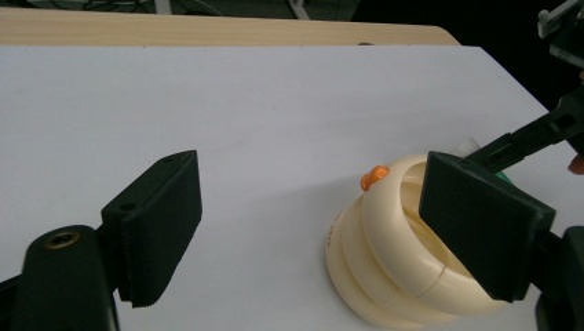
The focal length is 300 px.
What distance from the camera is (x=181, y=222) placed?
0.279 ft

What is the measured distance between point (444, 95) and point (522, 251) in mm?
422

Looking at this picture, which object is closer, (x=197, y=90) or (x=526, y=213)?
(x=526, y=213)

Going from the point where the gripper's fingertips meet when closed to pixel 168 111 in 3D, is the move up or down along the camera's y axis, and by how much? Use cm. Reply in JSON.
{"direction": "up", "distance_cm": 5.9}

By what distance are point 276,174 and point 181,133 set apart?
9.7 cm

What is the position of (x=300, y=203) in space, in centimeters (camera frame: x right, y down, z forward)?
(0.9, 3.5, 26.9)

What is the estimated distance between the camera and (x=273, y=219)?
0.253 metres

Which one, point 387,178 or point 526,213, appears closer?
point 526,213

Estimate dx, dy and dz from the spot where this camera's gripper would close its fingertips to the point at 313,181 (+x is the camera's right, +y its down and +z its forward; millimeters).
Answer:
(11, 9, 175)

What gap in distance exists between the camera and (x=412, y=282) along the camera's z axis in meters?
0.158

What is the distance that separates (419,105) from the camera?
405 mm

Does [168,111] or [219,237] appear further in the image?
[168,111]

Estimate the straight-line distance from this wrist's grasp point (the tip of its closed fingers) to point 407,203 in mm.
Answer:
140

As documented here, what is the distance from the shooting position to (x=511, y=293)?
72mm

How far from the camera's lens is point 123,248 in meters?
0.067

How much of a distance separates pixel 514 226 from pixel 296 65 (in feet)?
1.134

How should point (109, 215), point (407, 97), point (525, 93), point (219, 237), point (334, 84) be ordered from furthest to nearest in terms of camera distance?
1. point (525, 93)
2. point (407, 97)
3. point (334, 84)
4. point (219, 237)
5. point (109, 215)

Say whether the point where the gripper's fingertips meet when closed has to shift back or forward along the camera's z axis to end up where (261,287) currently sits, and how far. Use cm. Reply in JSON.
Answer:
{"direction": "forward", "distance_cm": 10.7}

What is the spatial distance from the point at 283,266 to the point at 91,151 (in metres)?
0.182

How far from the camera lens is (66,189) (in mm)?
221

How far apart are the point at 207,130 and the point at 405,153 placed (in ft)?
0.727

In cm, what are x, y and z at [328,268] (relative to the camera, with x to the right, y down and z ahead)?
(2.9, 8.0, 23.0)

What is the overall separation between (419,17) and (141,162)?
4.297 feet

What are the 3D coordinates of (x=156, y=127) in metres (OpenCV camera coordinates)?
(-0.124, -0.034, 0.273)

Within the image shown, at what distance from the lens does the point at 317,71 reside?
388 millimetres

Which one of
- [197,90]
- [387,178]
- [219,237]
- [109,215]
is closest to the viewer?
[109,215]

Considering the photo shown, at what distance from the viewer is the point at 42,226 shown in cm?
20.2
